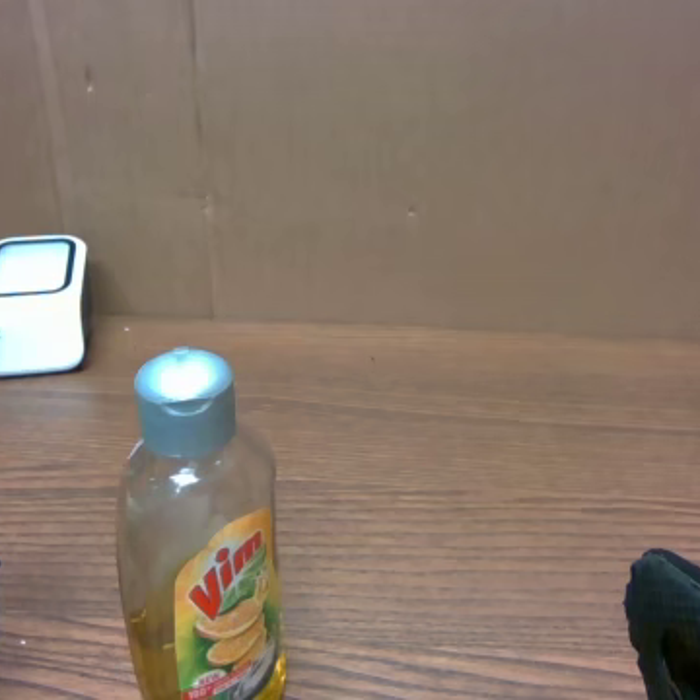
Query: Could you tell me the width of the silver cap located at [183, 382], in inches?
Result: 1.2 in
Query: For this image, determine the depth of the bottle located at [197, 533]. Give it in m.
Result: 0.205 m
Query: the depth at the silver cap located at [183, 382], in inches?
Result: 7.7 in
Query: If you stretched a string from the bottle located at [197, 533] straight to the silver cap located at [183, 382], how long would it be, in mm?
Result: 51 mm
